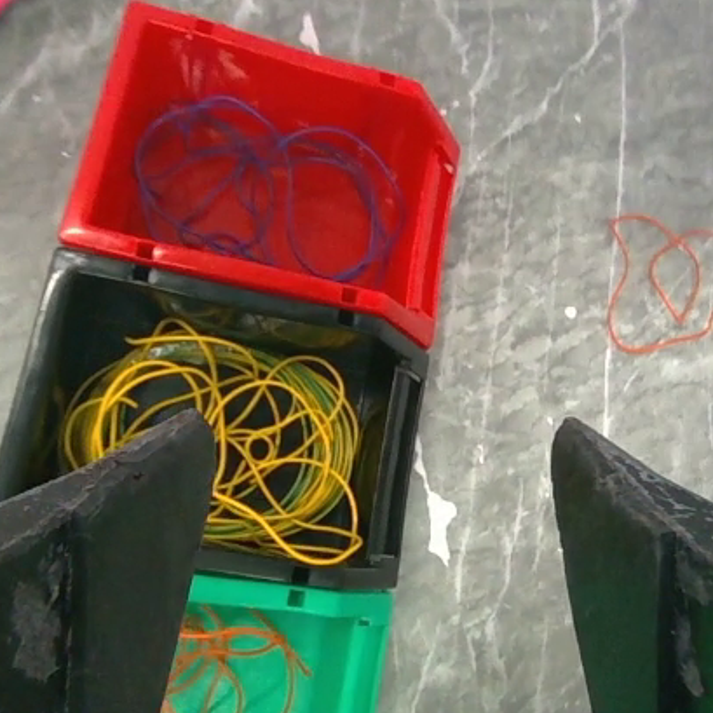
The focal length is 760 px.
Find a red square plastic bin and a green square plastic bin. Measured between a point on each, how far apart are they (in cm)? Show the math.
Red square plastic bin: at (183, 60), depth: about 35.6 cm
Green square plastic bin: at (323, 635), depth: about 37.2 cm
Difference in the image plane: about 28.7 cm
Depth difference = 37.2 - 35.6 = 1.6 cm
Straight-line distance = sqrt(difference in the image plane^2 + depth difference^2) = sqrt(28.7^2 + 1.6^2) = 28.7 cm
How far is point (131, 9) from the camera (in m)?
0.338
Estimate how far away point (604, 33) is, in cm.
51.2
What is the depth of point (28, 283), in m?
0.375
